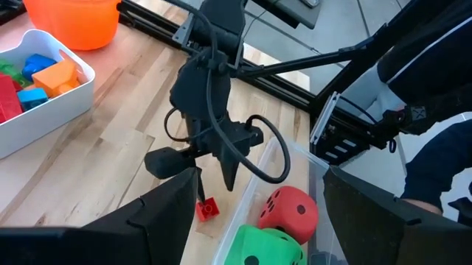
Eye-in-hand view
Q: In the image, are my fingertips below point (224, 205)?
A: no
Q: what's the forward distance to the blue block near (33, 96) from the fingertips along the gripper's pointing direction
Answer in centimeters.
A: 25.4 centimeters
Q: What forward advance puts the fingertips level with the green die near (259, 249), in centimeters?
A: 12.8 centimeters
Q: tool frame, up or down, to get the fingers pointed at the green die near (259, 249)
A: down
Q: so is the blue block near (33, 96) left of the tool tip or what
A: yes
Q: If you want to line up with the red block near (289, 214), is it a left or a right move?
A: right
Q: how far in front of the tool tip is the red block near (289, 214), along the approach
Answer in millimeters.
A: 238 millimeters
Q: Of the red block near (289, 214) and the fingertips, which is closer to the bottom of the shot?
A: the red block near (289, 214)
